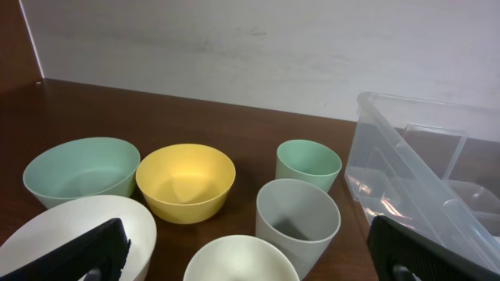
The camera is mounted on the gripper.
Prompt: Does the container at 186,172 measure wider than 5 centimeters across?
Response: Yes.

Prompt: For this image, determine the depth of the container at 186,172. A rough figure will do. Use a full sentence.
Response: In this image, the depth of the container at 186,172 is roughly 37 centimeters.

